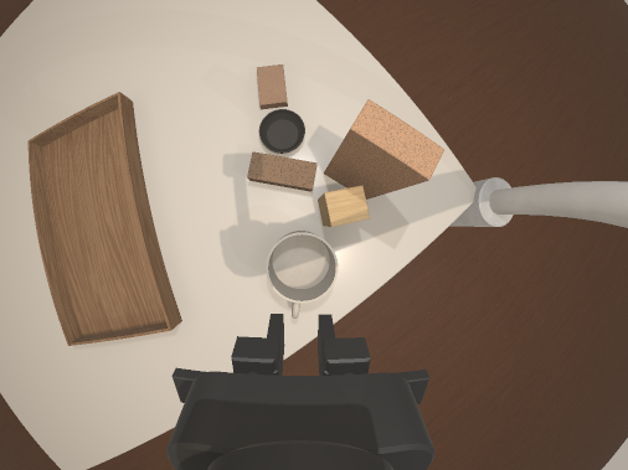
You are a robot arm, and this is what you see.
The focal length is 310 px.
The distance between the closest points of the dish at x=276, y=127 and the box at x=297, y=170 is 8 mm.
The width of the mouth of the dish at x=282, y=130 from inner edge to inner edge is 68 mm.
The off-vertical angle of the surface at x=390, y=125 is 90 degrees.
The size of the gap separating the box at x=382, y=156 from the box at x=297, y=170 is 13 mm.
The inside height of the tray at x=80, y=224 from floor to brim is 46 mm.
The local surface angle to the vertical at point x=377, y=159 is 0 degrees.
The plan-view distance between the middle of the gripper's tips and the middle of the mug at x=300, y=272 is 10 mm.
